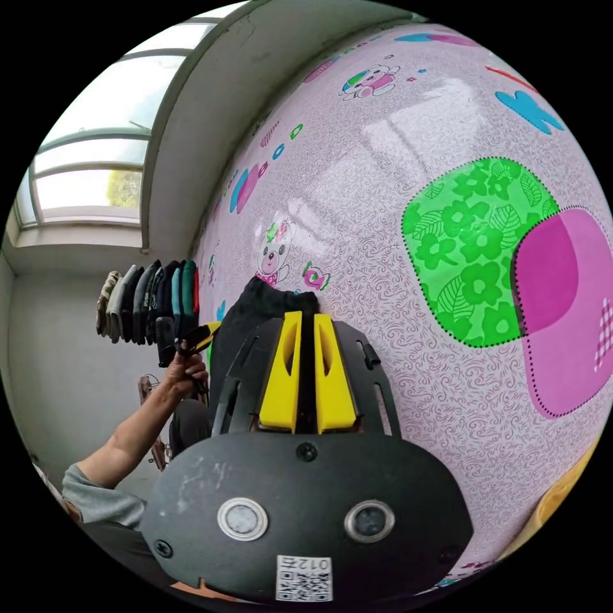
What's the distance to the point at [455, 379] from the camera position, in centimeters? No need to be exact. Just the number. 12
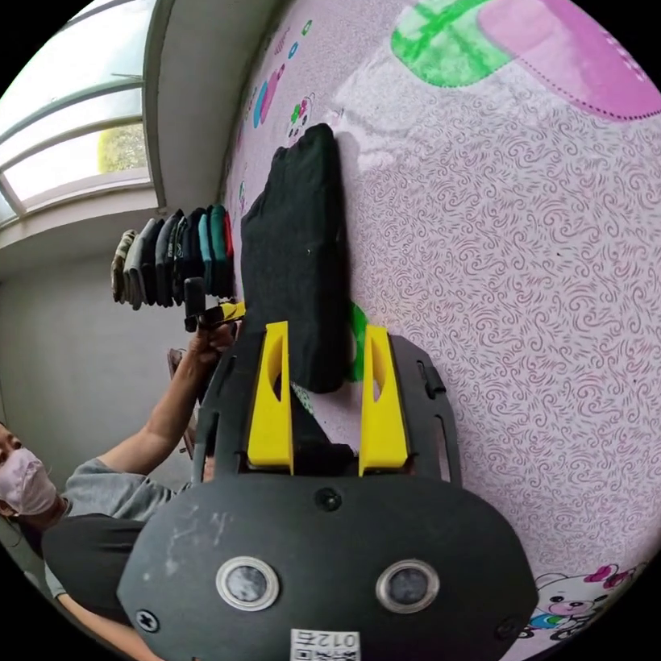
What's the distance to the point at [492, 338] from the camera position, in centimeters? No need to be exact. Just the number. 13
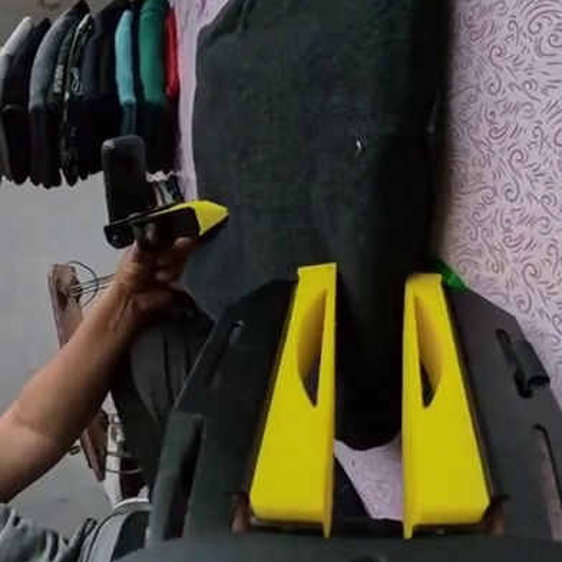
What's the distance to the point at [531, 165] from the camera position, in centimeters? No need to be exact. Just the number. 14
